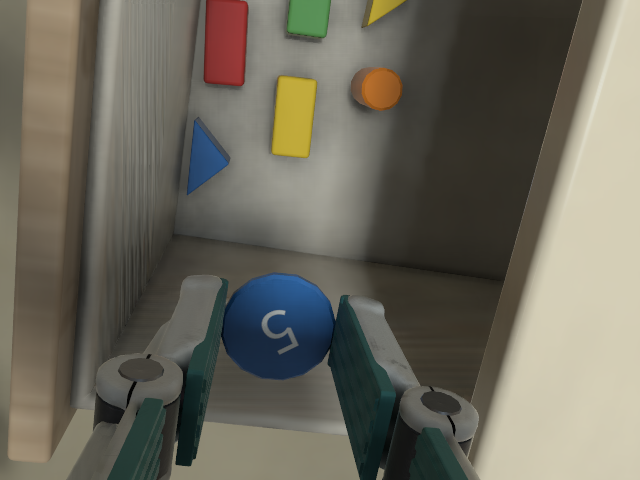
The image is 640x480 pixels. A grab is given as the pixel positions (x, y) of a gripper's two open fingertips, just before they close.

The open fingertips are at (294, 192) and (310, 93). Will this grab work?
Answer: No

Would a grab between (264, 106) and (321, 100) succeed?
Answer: Yes

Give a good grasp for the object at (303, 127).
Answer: [[259, 111], [325, 119]]

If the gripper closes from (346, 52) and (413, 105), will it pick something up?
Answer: Yes

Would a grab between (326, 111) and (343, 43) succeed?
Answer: No

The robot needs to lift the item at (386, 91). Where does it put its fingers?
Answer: [[366, 121], [383, 53]]

